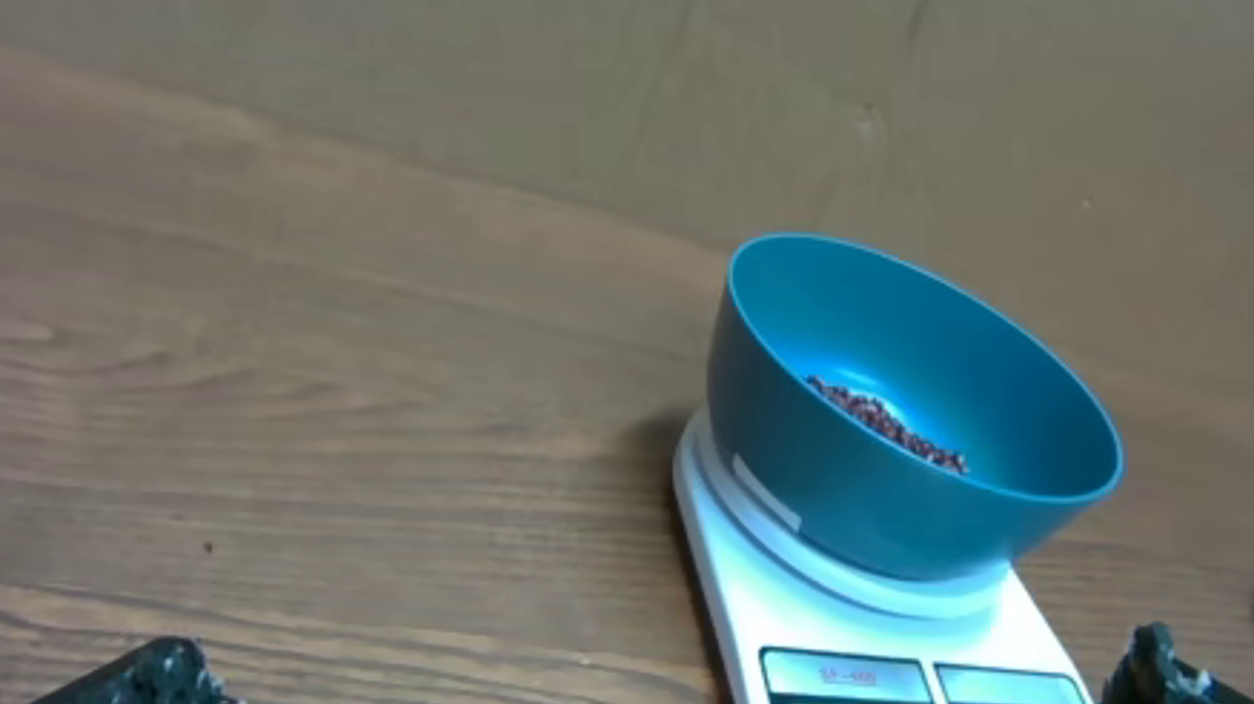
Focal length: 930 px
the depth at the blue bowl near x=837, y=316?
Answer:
436 millimeters.
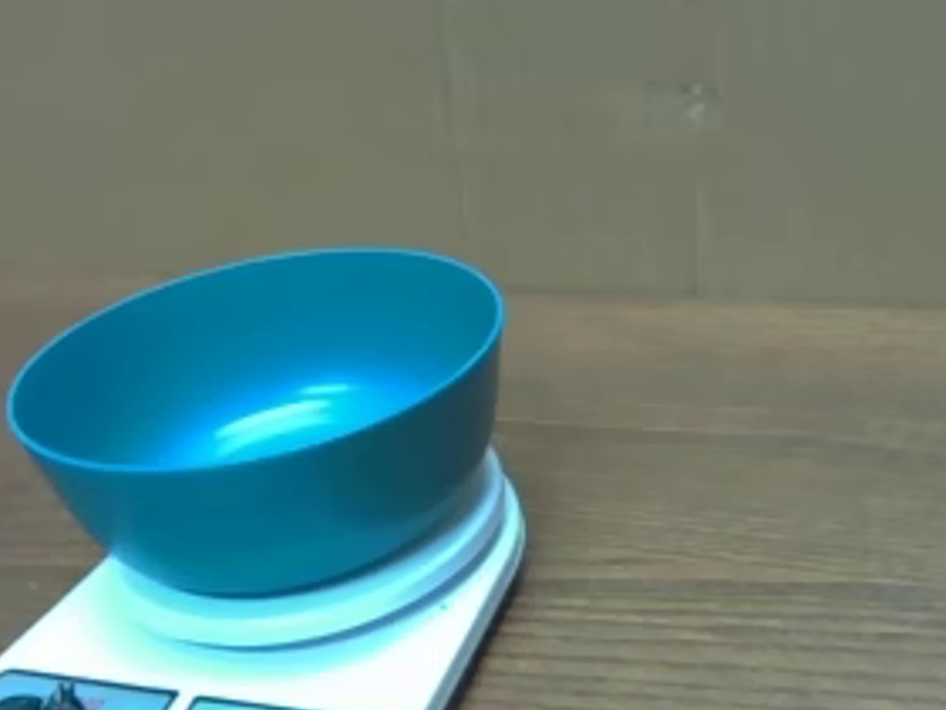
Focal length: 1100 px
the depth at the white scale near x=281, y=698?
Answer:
336 millimeters.
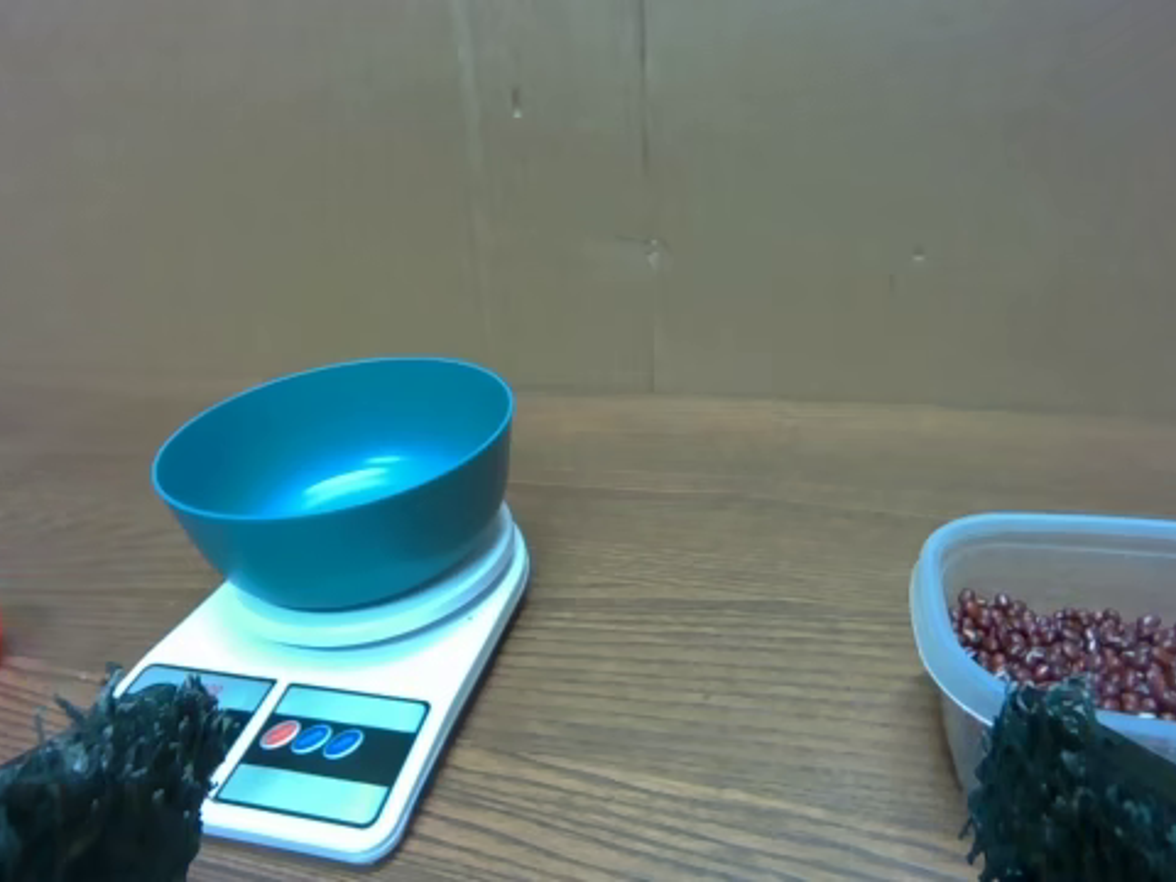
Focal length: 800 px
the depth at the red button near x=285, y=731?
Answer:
318 millimeters.
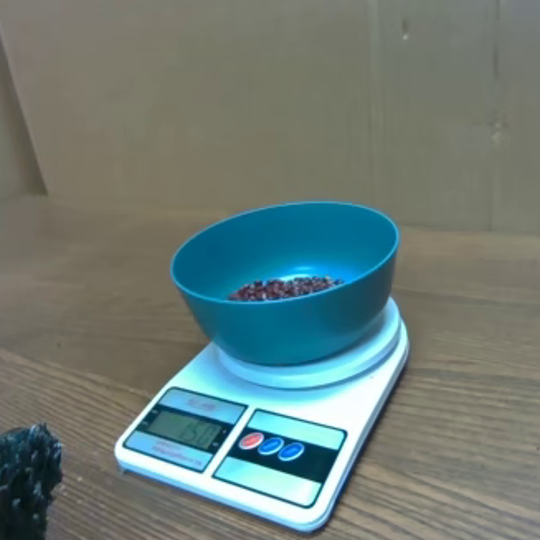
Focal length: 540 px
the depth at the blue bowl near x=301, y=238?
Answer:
471 millimeters.
